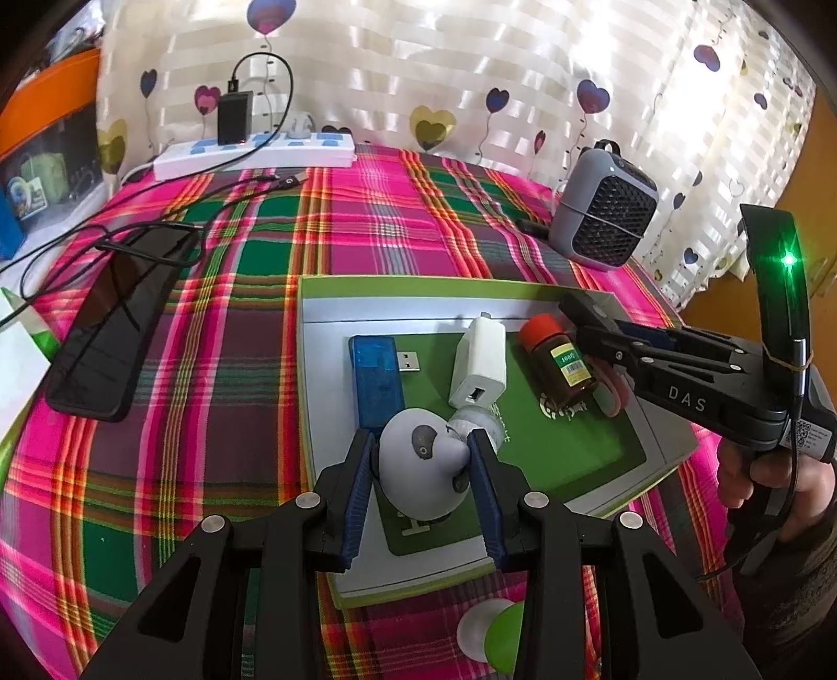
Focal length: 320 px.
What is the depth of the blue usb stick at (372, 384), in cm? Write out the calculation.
Real size ≈ 2.2 cm
Endpoints: (355, 387), (401, 381)
Size in pixels = √((401 − 355)² + (387 − 381)²) = 46 px
Depth = focal length × real size ÷ size in pixels = 320 × 2.2 ÷ 46 = 15.3 cm
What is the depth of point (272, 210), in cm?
24.0
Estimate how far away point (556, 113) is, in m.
0.386
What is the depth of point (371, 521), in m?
0.122
